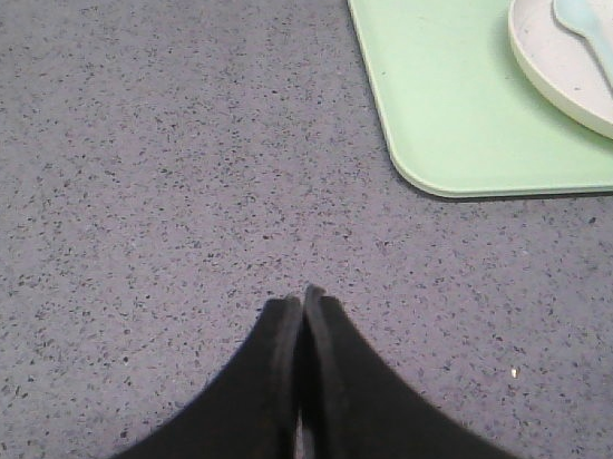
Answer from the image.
depth at the point at x=203, y=298	27.5 centimeters
the point at x=256, y=199 distance to camera	31.3 centimeters
distance between the point at x=237, y=250 and the point at x=300, y=221	4.0 centimeters
distance from the point at x=477, y=365 to the point at x=256, y=199	14.5 centimeters
camera-to-point at x=477, y=365 distance	27.0 centimeters
nearest pick (the point at x=266, y=114, the point at x=300, y=221)	the point at x=300, y=221
the point at x=237, y=250 camera distance	29.3 centimeters
distance from camera to the point at x=114, y=348	25.6 centimeters
